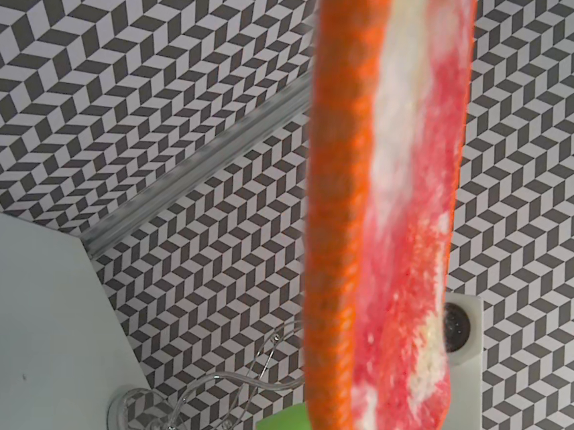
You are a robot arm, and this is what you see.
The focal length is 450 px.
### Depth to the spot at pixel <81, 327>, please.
Roughly 684 mm from the viewpoint.

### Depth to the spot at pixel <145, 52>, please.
Roughly 645 mm from the viewpoint.

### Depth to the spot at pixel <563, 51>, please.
Roughly 750 mm from the viewpoint.

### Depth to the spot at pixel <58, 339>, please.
Roughly 620 mm from the viewpoint.

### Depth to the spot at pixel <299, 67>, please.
Roughly 850 mm from the viewpoint.

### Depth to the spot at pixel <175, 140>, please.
Roughly 809 mm from the viewpoint.

